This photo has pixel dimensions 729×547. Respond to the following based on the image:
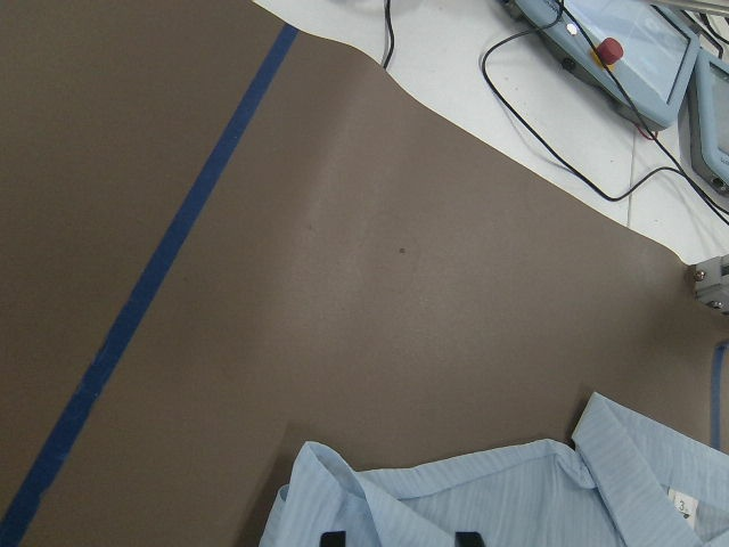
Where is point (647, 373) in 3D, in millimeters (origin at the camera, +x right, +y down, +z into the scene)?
(202, 69, 379)

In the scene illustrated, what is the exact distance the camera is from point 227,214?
11.23 inches

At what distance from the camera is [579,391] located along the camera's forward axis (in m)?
0.35

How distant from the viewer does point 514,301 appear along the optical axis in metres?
0.35

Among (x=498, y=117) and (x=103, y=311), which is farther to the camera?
(x=498, y=117)

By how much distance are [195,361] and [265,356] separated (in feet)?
0.11

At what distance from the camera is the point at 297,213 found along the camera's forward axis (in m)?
0.30

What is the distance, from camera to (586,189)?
0.58m

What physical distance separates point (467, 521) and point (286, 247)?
0.580ft

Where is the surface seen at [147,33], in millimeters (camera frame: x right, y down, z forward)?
(-124, -139, 301)

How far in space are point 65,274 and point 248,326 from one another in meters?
0.09

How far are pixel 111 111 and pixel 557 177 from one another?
0.45 meters

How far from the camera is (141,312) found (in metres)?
0.25

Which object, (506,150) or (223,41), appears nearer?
(223,41)

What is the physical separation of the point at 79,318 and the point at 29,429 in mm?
50

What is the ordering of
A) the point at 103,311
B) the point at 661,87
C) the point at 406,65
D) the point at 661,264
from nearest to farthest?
the point at 103,311 < the point at 661,264 < the point at 406,65 < the point at 661,87

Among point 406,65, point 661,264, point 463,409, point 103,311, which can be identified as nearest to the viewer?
point 103,311

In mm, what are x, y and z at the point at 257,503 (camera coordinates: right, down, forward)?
(-50, 105, 245)

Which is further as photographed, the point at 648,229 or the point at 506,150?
the point at 648,229

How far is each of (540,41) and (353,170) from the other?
43.5cm

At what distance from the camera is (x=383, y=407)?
0.29 m

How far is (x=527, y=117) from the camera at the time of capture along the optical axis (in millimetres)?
581

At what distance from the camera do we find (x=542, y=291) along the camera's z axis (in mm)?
362
